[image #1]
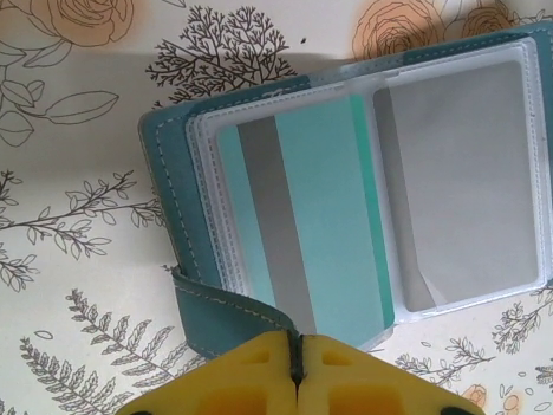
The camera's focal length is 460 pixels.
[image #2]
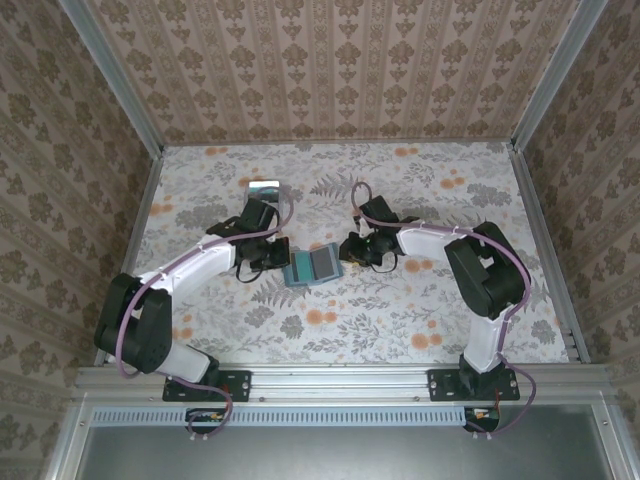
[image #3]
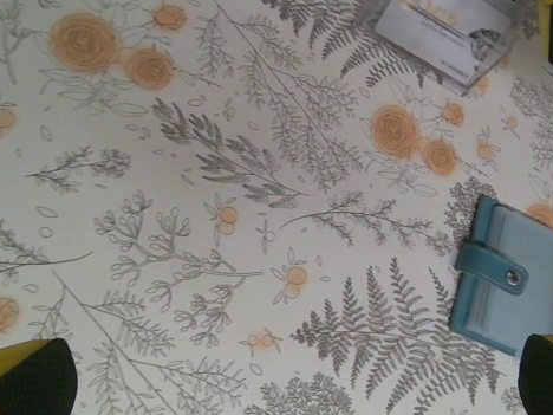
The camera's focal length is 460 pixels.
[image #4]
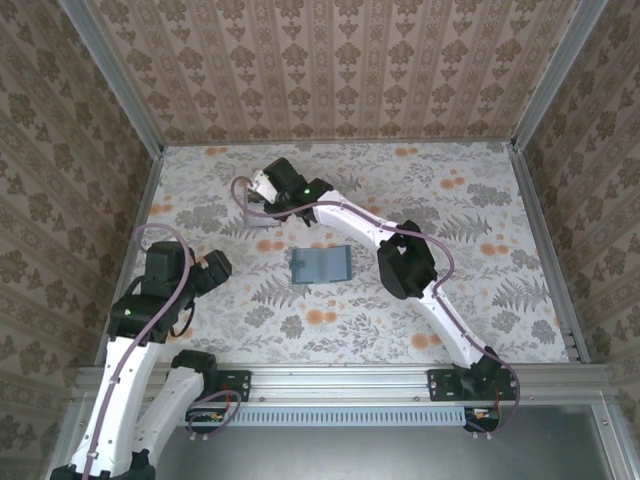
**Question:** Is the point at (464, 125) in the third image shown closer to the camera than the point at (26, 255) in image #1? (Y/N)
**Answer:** N.

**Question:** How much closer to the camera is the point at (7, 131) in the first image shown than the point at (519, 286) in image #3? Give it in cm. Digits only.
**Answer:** 18.2

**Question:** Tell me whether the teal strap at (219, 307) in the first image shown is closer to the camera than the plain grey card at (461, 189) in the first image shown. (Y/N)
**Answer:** Y.

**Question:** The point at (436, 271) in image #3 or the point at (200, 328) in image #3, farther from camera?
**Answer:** point at (436, 271) in image #3

